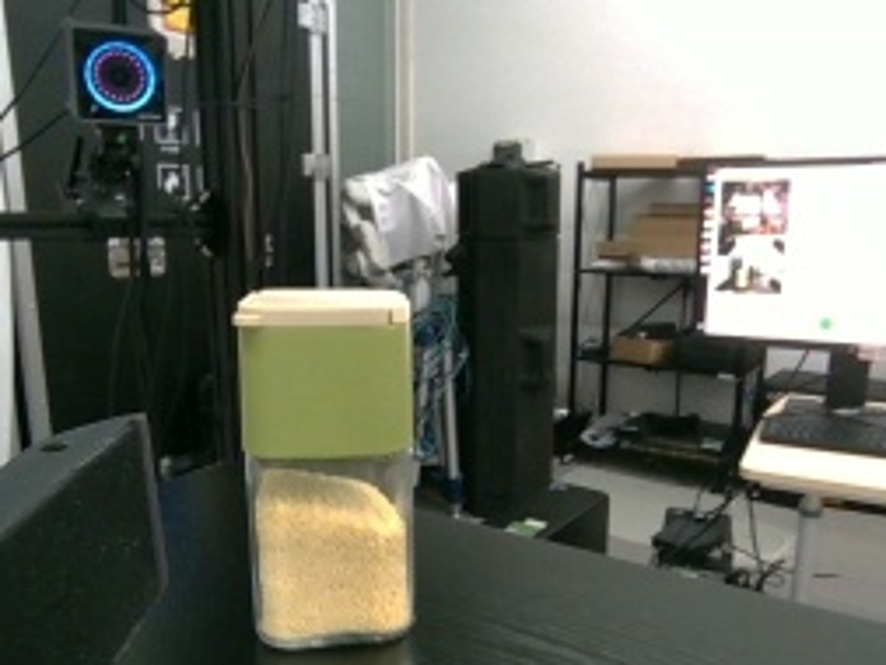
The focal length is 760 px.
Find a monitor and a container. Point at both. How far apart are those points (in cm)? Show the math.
Monitor: pixel (877, 257), depth ≈ 141.3 cm
Container: pixel (320, 337), depth ≈ 25.5 cm
Difference in the image plane ≈ 86.2 cm
Depth difference = 141.3 - 25.5 = 115.8 cm
Straight-line distance = √(difference in the image plane² + depth difference²) = √(86.2² + 115.8²) = 144.4 cm
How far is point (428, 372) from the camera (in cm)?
247.6
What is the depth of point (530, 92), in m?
3.372
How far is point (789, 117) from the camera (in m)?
2.803
